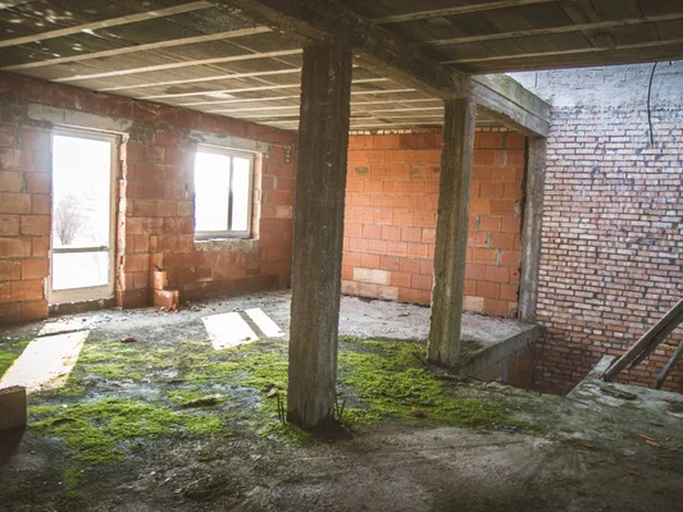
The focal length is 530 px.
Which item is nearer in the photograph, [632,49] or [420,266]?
[632,49]

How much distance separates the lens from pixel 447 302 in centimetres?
482

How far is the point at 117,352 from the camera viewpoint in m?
4.83

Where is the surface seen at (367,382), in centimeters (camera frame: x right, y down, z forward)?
(21, 104, 432)

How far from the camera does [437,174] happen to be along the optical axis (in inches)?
303

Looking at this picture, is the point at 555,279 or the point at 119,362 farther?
the point at 555,279

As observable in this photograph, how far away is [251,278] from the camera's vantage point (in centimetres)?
839

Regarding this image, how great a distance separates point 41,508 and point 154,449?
0.67 m

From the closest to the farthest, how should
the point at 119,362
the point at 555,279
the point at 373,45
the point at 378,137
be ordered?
the point at 373,45, the point at 119,362, the point at 555,279, the point at 378,137

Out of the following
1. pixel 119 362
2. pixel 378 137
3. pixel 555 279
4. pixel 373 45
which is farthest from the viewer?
pixel 378 137

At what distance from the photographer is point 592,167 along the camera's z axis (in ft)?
21.3

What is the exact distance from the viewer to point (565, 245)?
6.73 metres

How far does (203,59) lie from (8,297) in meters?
3.36

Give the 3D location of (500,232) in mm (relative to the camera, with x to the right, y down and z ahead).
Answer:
(2191, -327, 7186)

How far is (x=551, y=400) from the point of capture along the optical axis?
13.7 ft

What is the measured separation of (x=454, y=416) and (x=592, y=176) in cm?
424

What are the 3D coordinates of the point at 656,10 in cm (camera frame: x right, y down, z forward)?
(181, -141, 297)

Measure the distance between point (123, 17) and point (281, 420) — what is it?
2864mm

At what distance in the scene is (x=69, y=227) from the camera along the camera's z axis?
6.28 m

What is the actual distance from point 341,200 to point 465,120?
1958 mm

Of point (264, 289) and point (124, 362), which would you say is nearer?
point (124, 362)

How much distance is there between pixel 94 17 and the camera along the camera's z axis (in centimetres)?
363

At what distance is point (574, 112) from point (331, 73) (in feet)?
15.1
